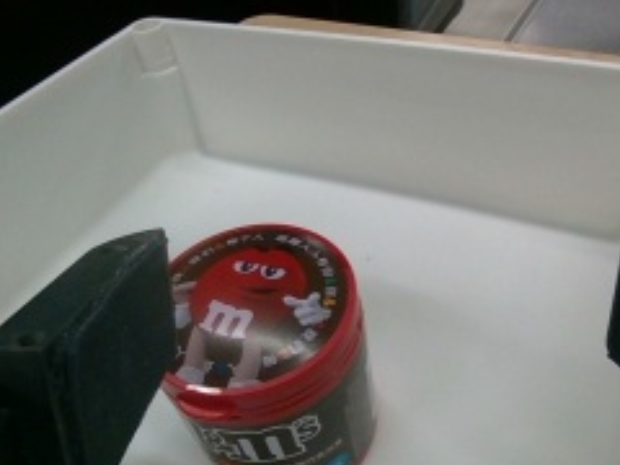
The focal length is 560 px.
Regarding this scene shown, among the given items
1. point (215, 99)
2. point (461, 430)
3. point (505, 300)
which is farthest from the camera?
point (215, 99)

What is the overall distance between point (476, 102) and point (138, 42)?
18.8 centimetres

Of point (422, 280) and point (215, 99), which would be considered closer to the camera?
point (422, 280)

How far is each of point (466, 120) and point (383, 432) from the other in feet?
0.477

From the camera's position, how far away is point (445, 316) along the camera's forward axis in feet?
0.781

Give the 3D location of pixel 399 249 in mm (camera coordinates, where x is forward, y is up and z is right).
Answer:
(273, -8, 44)

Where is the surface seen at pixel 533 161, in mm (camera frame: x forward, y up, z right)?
(253, 33, 104)

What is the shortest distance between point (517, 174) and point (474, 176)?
0.86 inches

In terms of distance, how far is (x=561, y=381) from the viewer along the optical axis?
204mm

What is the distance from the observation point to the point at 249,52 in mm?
301

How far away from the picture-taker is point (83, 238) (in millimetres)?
310

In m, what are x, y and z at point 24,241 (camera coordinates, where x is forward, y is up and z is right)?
(0.284, -0.005, -0.137)

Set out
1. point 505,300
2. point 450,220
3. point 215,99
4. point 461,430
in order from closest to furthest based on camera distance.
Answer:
point 461,430 → point 505,300 → point 450,220 → point 215,99

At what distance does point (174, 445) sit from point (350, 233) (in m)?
0.129

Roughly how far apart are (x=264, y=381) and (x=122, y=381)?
6.8cm

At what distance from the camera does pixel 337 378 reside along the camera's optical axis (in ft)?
0.513

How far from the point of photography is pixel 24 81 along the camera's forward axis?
105.5cm

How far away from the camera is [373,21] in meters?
1.385

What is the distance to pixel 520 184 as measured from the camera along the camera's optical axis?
0.262 meters

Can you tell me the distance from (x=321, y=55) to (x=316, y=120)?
0.036m

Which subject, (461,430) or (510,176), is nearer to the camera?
(461,430)

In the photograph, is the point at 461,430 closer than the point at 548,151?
Yes

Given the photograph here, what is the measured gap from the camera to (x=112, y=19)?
118.6 centimetres
